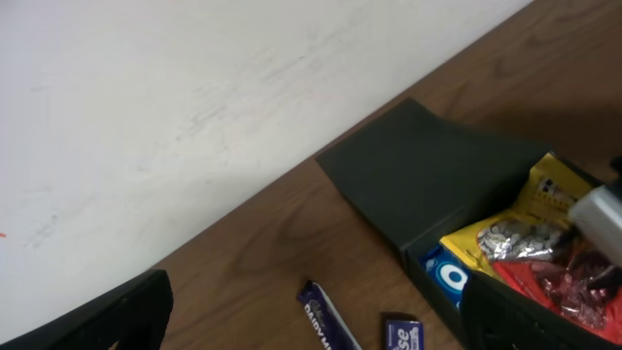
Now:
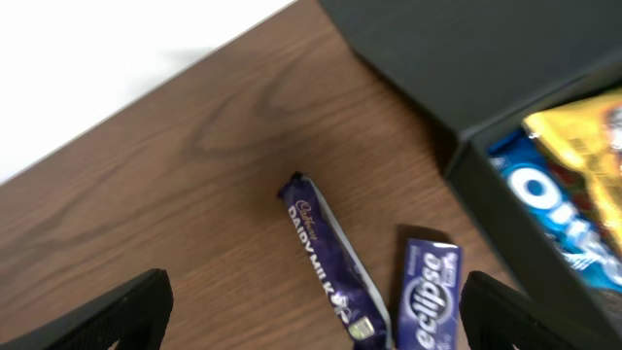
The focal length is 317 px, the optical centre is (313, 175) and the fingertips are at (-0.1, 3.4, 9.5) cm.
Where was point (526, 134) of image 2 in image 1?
[442, 246]
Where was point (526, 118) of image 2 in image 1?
[438, 237]
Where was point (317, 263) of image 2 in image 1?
[326, 344]
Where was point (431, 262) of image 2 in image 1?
[402, 335]
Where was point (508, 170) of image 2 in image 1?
[438, 267]
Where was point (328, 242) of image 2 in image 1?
[332, 328]
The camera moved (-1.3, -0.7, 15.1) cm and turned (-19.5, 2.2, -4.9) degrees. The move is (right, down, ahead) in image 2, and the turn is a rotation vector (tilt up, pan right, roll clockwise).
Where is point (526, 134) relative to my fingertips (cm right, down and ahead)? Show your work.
Match in image 1: (442, 246)
Lens distortion: small
Without the rotation = (442, 246) rotated by (19.5, -2.2, 4.9) degrees = (424, 147)
Shift in x = 424 - 526 = -102 px
Pixels from centre = 424 - 313 = 111 px
Depth = (focal length × move right - pixels from centre × move ahead) / shift = (317 × (-1.3) - 111 × 15.1) / (-102) = (-412.1 - 1676.1) / (-102) = -2088.2 / (-102) = 20.5 cm
Right of the camera = (x - centre x) × depth / focal length = (526 - 313) × 20.5 / 317 = 13.8 cm
Down from the camera = (y - centre y) × depth / focal length = (134 - 175) × 20.5 / 317 = -2.7 cm
Offset = (right, down, depth) - fingertips = (13.8, -2.7, 20.5) - (-0.1, 3.4, 9.5) = (13.9, -6.1, 11.0) cm
Between the fingers? no
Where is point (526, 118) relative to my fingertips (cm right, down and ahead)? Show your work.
Match in image 1: (438, 237)
Lens distortion: small
Without the rotation = (438, 237) rotated by (19.5, -2.2, 4.9) degrees = (422, 138)
Shift in x = 422 - 526 = -104 px
Pixels from centre = 422 - 313 = 109 px
Depth = (focal length × move right - pixels from centre × move ahead) / shift = (317 × (-1.3) - 109 × 15.1) / (-104) = (-412.1 - 1645.9) / (-104) = -2058 / (-104) = 19.8 cm
Right of the camera ≈ 13.5 cm
Down from the camera ≈ -3.6 cm
Offset = (right, down, depth) - fingertips = (13.5, -3.6, 19.8) - (-0.1, 3.4, 9.5) = (13.6, -7.0, 10.3) cm
Between the fingers? no
